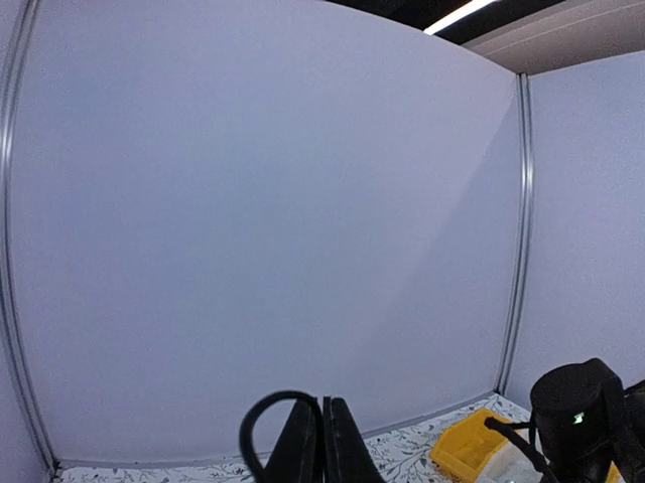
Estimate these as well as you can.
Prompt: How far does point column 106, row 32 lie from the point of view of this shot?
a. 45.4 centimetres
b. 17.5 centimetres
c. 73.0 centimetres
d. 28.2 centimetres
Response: a

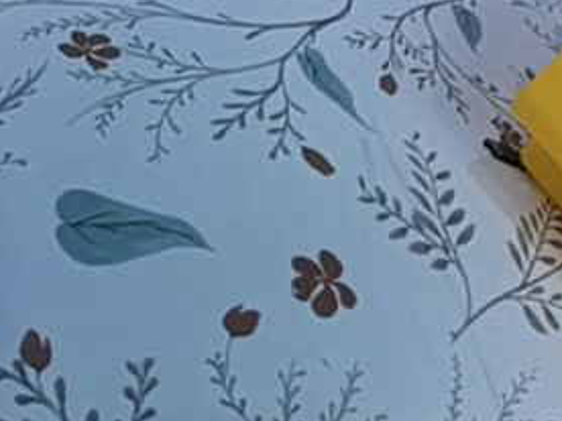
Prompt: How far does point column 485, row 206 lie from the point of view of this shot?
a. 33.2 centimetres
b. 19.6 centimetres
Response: b

